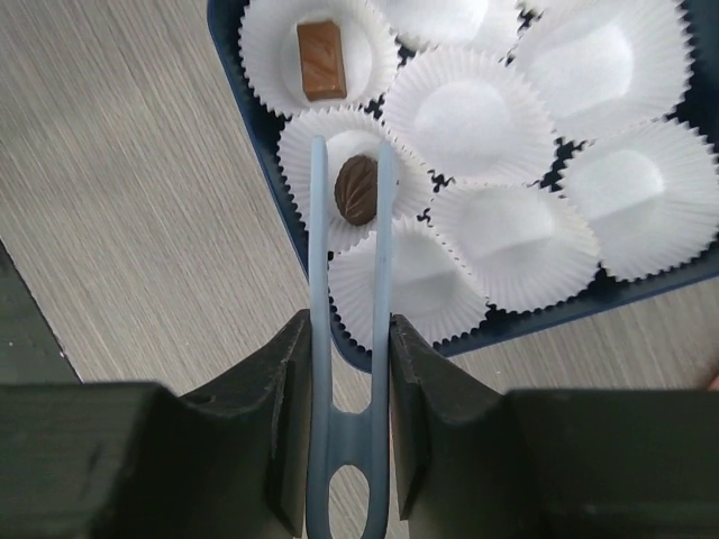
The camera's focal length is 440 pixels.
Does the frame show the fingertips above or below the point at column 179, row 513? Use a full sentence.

In the frame, the fingertips are above the point at column 179, row 513.

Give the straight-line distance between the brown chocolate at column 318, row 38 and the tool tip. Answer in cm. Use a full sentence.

The brown chocolate at column 318, row 38 is located 14.4 cm from the end effector's fingertips.

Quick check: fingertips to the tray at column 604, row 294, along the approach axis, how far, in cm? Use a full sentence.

To be level with the tray at column 604, row 294, the gripper must still advance 3.3 cm.

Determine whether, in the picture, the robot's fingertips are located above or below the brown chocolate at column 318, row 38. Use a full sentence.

In the picture, the robot's fingertips are below the brown chocolate at column 318, row 38.

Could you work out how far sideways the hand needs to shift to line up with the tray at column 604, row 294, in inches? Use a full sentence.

The lateral move that lines the hand up with the tray at column 604, row 294 is 4.3 in to the right.

